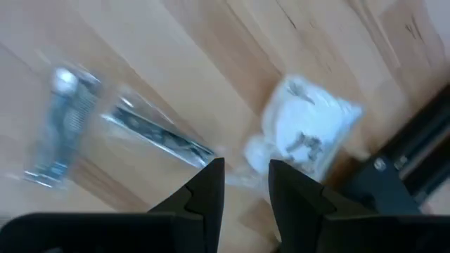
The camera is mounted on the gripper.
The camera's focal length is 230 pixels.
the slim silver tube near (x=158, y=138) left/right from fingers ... 61 millimeters to the left
